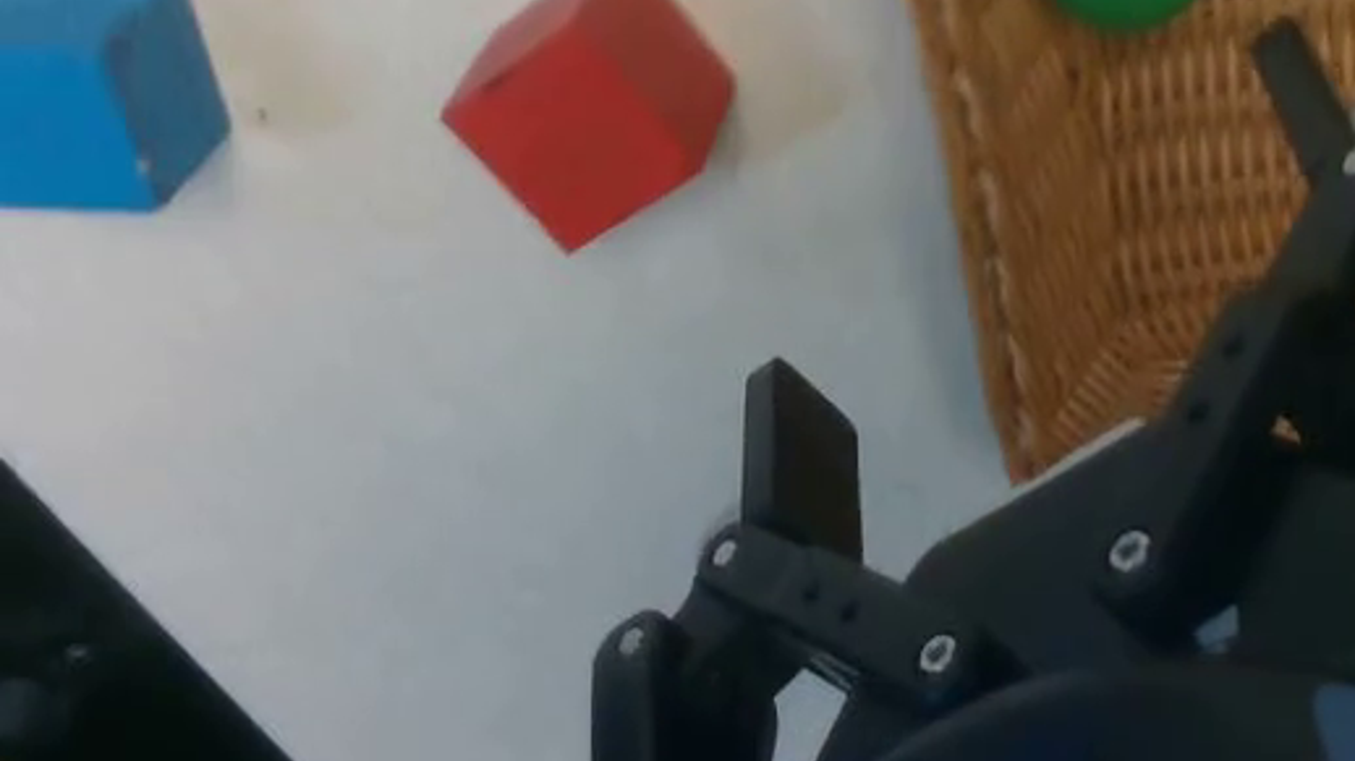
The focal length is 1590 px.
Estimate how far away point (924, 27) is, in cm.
35.5
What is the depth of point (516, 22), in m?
0.428
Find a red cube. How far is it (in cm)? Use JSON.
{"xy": [595, 100], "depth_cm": 39.3}
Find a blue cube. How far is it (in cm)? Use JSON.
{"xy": [113, 111], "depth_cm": 41.5}
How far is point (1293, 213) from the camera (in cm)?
42.7
